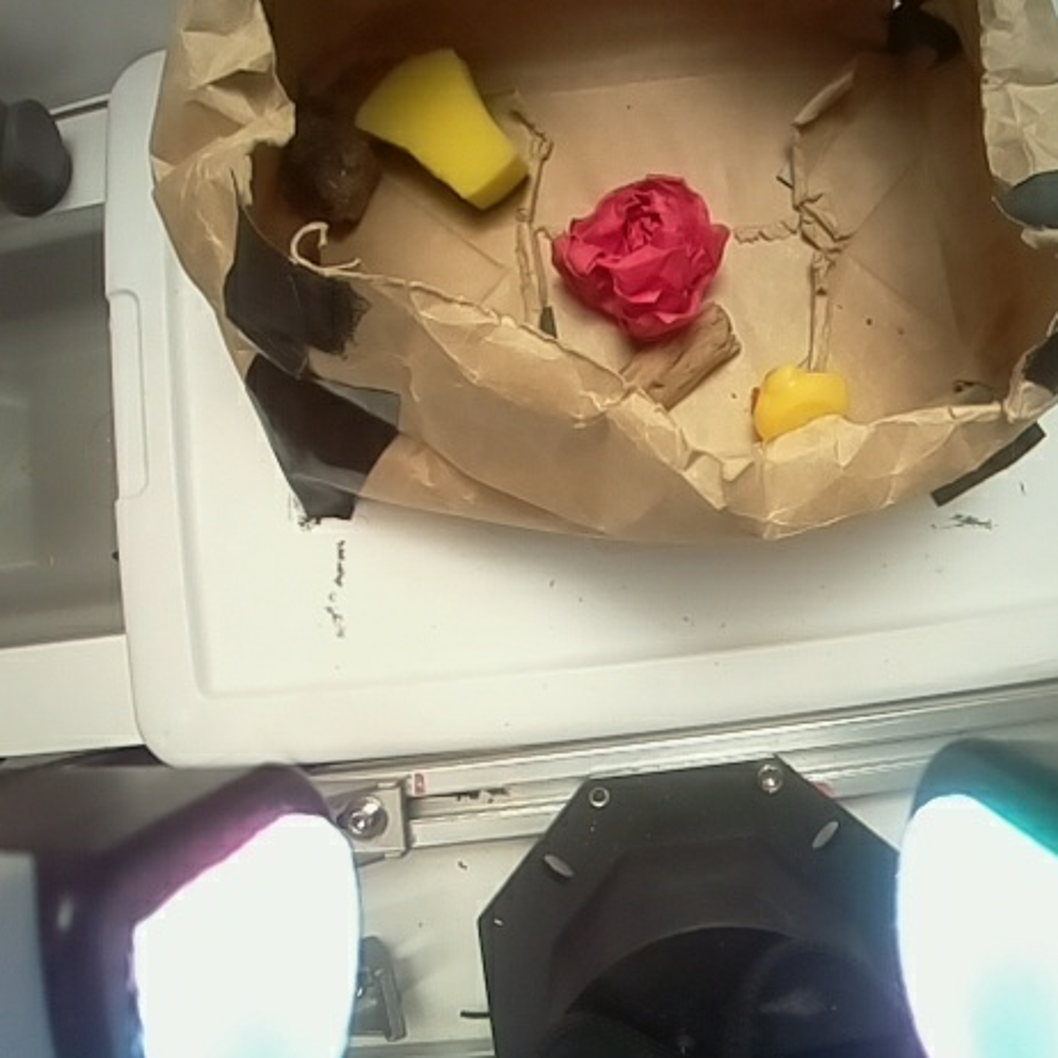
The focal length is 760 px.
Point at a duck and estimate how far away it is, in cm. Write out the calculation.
Position in the image: (795, 399)
Edge pixels: (751, 414), (841, 379)
Size in pixels = sqrt((841 - 751)^2 + (414 - 379)^2) = 97 px
Actual size ≈ 3.3 cm
Distance from the camera = focal length * actual size / size in pixels = 760 * 3.3 / 97 = 25.9 cm
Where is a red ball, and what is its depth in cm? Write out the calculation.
Position in the image: (644, 253)
Edge pixels: (594, 311), (704, 200)
Size in pixels = sqrt((704 - 594)^2 + (311 - 200)^2) = 156 px
Actual size ≈ 5.3 cm
Distance from the camera = focal length * actual size / size in pixels = 760 * 5.3 / 156 = 25.8 cm
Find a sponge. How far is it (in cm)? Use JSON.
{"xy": [438, 124], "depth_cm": 26.3}
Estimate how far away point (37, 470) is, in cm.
28.6
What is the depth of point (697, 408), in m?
0.289
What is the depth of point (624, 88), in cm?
29.5
